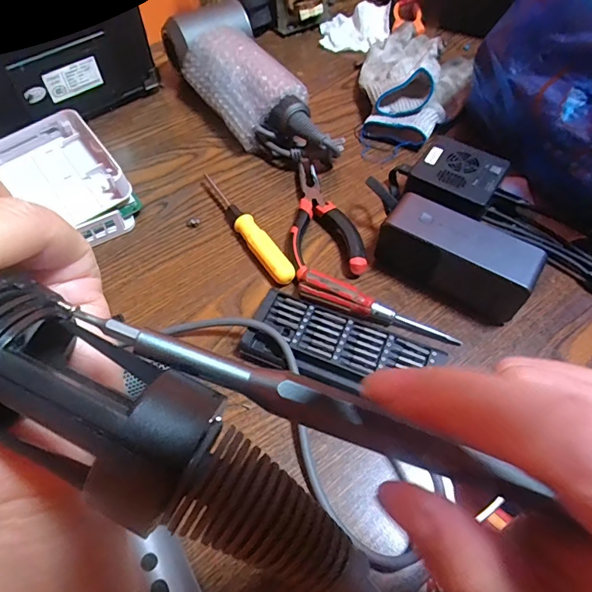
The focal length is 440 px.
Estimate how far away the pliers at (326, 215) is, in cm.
43.1
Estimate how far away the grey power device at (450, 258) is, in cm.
38.8
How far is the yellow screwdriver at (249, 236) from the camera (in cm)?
42.3
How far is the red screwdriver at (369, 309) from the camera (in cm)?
36.9
